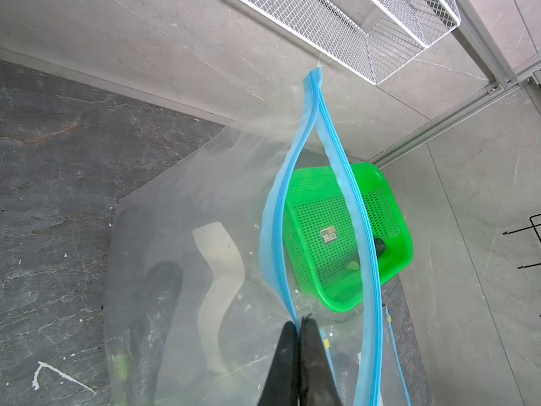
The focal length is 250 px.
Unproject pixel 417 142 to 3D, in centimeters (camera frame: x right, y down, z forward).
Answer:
(47.4, -18.3, 74.2)

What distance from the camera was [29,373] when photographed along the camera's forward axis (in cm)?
30.7

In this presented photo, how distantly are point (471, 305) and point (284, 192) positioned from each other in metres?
0.790

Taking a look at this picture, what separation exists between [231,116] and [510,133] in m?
0.695

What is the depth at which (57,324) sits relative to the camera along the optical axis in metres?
0.329

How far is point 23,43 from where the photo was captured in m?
0.413

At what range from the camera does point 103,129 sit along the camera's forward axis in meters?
0.431

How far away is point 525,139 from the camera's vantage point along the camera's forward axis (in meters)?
0.530

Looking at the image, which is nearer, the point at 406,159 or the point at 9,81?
the point at 9,81

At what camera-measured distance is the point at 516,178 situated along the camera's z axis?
1.778 feet

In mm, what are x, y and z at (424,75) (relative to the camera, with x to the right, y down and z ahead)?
(360, -278, 535)

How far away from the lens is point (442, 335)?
665mm

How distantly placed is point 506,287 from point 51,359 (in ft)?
2.804

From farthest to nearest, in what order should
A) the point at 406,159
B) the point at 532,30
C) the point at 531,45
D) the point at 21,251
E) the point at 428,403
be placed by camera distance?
1. the point at 406,159
2. the point at 428,403
3. the point at 531,45
4. the point at 532,30
5. the point at 21,251

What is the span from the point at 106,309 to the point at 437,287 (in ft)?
2.564

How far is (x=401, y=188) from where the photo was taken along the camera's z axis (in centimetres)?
80.0

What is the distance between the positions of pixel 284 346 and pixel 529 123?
79.8cm

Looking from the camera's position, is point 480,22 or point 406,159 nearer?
point 480,22

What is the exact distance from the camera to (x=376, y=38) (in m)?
0.394

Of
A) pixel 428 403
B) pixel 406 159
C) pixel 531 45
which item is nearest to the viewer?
pixel 531 45

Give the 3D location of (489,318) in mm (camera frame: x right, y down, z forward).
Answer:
(557, 274, 574)

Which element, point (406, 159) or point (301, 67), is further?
point (406, 159)

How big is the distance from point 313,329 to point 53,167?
43.7 centimetres
